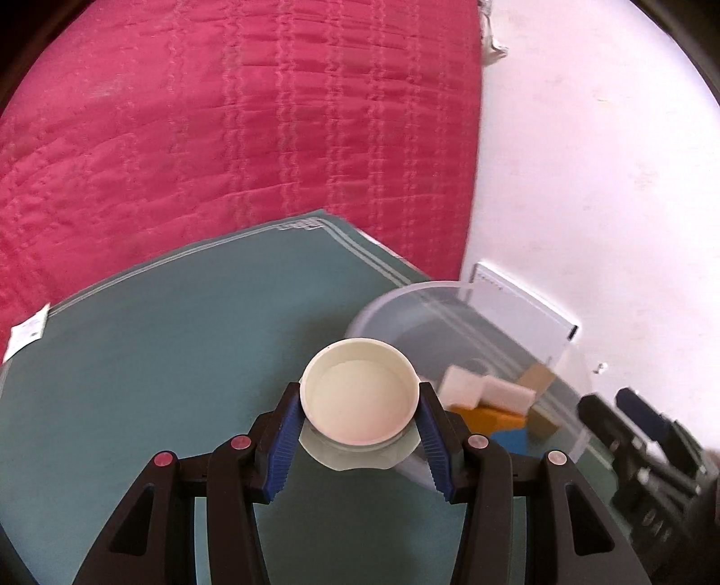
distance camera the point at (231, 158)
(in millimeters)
about 398 millimeters
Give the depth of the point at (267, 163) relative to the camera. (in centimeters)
about 43.8 centimeters
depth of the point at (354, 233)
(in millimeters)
about 456 millimeters
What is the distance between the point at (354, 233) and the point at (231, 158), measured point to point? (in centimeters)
about 26.8 centimeters
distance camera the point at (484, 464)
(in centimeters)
about 6.4 centimeters
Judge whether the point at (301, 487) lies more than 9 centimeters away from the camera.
yep
